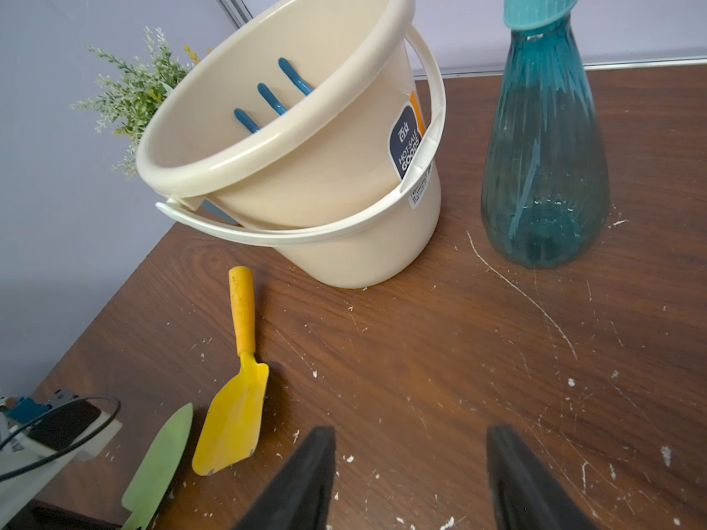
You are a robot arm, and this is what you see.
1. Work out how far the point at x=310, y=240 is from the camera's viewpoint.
Its depth is about 0.226 m.
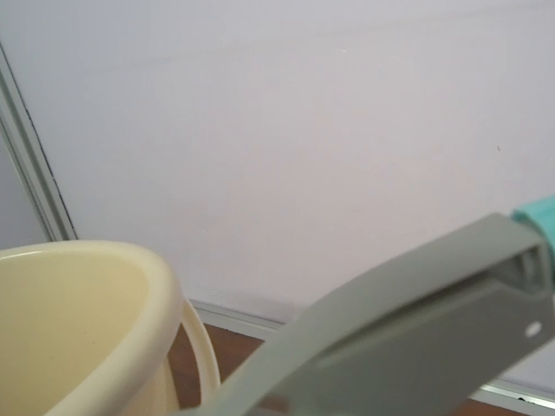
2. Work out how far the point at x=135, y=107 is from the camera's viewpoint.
Its depth is about 0.486 m.
